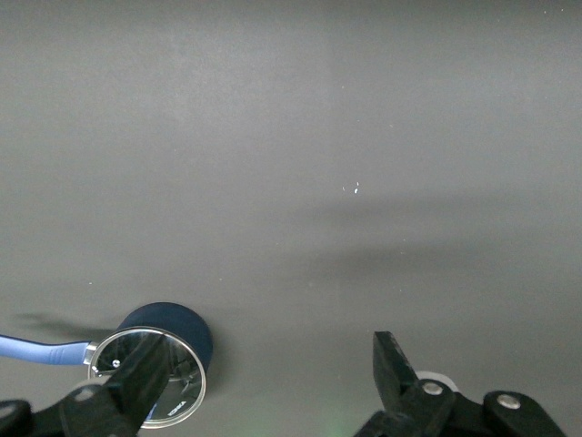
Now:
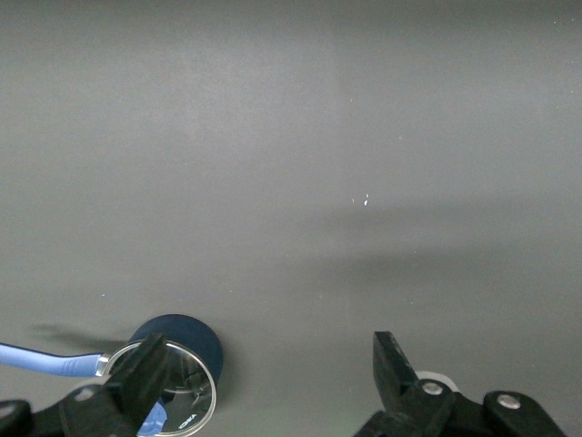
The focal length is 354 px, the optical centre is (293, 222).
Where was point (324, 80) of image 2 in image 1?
[315, 66]
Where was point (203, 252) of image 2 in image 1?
[192, 240]
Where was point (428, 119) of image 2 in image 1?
[419, 108]
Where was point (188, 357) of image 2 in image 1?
[178, 345]
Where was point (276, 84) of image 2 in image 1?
[267, 69]
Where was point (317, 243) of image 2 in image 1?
[308, 231]
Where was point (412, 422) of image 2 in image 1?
on the gripper
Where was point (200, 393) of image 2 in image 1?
[189, 381]
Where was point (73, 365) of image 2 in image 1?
[60, 353]
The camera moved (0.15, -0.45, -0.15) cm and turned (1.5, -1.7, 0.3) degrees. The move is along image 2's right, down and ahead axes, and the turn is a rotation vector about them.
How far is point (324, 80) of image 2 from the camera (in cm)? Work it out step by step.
Same point in image 1: (315, 66)
Lens distortion: small
With the camera's turn undone = (315, 66) rotated by (-1.5, 1.7, -0.3) degrees = (324, 76)
Disparity in y = 76 − 80 = -4 px, too small to triangulate
Depth ≈ 48.8 cm
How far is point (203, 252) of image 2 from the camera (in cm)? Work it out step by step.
Same point in image 1: (192, 240)
Lens distortion: small
With the camera's turn undone = (192, 240) rotated by (-1.5, 1.7, -0.3) degrees = (203, 250)
Disparity in y = 250 − 252 = -2 px, too small to triangulate
Depth ≈ 55.1 cm
